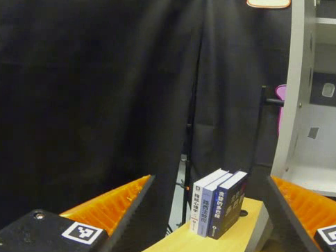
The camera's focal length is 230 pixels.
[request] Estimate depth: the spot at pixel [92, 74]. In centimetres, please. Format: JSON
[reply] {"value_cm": 51.4}
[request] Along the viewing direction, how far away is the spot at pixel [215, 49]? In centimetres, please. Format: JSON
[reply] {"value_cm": 77.1}
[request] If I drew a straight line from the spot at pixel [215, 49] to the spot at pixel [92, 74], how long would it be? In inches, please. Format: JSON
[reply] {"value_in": 19.3}
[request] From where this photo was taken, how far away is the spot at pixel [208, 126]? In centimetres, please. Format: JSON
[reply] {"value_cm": 87.4}
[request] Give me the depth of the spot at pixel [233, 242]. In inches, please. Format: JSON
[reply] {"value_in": 27.0}
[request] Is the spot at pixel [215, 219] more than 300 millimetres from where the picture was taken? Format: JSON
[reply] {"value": true}
